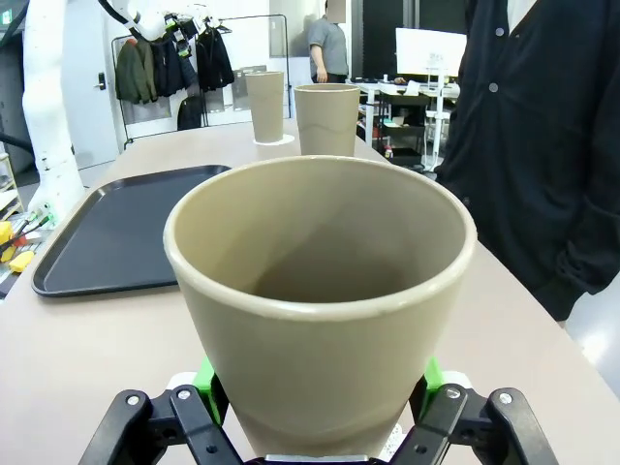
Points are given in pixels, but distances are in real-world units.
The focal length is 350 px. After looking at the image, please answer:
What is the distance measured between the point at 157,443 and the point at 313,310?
0.076 meters

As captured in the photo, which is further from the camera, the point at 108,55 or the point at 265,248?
the point at 108,55

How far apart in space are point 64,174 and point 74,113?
3.572m

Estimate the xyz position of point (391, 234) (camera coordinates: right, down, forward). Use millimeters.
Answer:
(27, -3, 117)

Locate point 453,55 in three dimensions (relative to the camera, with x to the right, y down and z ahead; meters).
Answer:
(1.244, -1.644, 2.588)

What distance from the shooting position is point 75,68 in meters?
2.984

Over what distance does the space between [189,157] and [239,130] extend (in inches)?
8.70

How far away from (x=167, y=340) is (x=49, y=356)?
0.122 m

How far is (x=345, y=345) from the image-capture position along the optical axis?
65 mm

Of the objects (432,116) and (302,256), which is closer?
(302,256)

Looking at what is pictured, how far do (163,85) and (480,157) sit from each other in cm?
374.1

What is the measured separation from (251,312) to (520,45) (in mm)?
561

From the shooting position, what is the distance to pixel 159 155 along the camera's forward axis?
2.443 feet

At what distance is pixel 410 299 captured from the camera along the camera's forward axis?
2.47 inches

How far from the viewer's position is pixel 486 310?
0.295 meters

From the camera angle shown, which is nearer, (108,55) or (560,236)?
(560,236)

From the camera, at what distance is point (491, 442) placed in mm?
82

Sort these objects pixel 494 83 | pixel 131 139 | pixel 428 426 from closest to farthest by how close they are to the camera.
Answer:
1. pixel 428 426
2. pixel 494 83
3. pixel 131 139

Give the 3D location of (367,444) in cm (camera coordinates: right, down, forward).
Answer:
(1.8, 6.5, 10.0)

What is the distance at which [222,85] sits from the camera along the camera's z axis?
3.563 meters

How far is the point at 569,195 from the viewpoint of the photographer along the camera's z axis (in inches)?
16.33

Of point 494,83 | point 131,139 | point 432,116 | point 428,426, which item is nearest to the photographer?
point 428,426

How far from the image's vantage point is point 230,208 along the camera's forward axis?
0.111m
